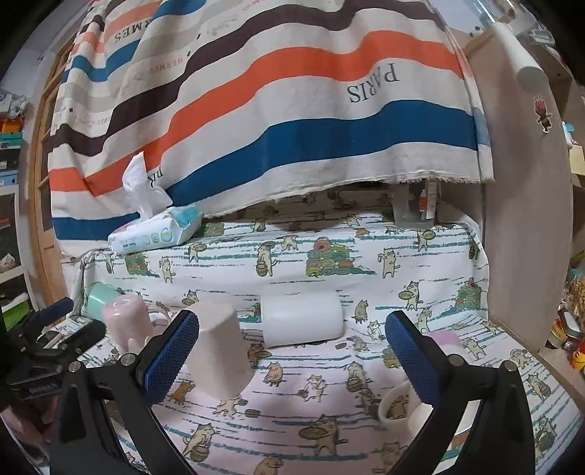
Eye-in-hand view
1. Please report the distance between the lens and point [328, 408]. [inches] Round it. Format: JSON
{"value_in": 7}
2. Which is closer to where the photo was taken from, point [395, 99] or point [158, 373]? Format: JSON
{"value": "point [158, 373]"}
3. Identify the one closer to the camera: point [305, 388] or point [400, 229]. Format: JSON
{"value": "point [305, 388]"}
4. Given 20 inches, is point [312, 140] nearer the camera than that? Format: JSON
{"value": true}
5. So how far away from us is point [310, 352] in this picture in inches? Round it. Format: JSON
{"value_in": 12}
